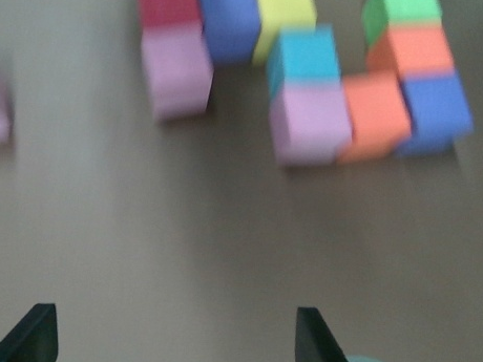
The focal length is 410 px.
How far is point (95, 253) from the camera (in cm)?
40.1
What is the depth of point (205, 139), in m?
0.446
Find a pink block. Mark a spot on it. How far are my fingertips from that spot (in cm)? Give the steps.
Where the fingertips would meet: at (178, 328), depth ≈ 16.4 cm
Pink block: at (311, 128), depth ≈ 39.9 cm
Ahead = object depth - fingertip depth = 39.9 - 16.4 = 23.5 cm
Right of the fingertips ≈ 11.6 cm
Down from the fingertips ≈ -10.8 cm
Total distance = sqrt(ahead^2 + right^2 + down^2) = sqrt(23.5^2 + 11.6^2 + (-10.8)^2) = 28.3 cm
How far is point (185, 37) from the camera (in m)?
0.412
